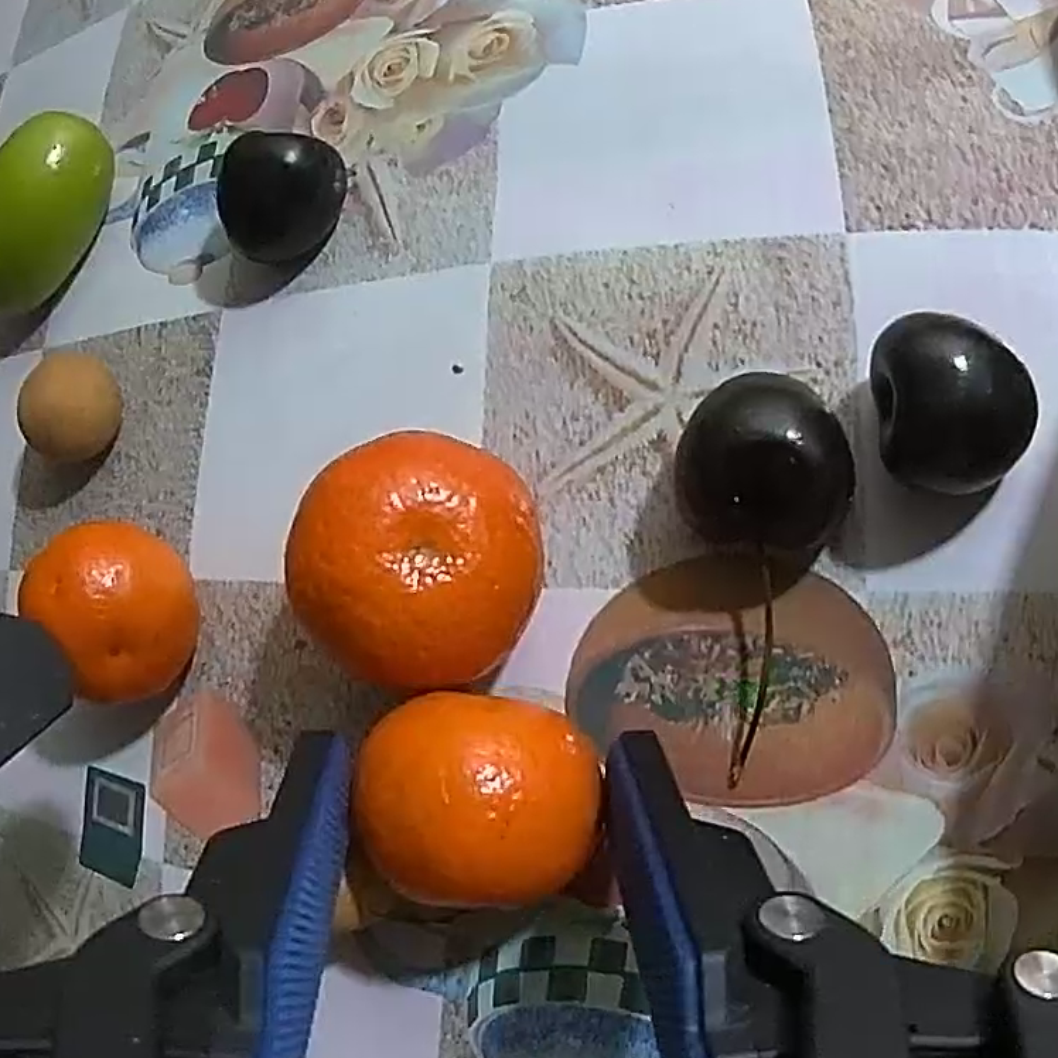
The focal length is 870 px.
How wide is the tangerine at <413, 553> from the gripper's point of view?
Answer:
roughly 39 mm
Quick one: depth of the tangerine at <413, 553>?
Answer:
roughly 123 mm
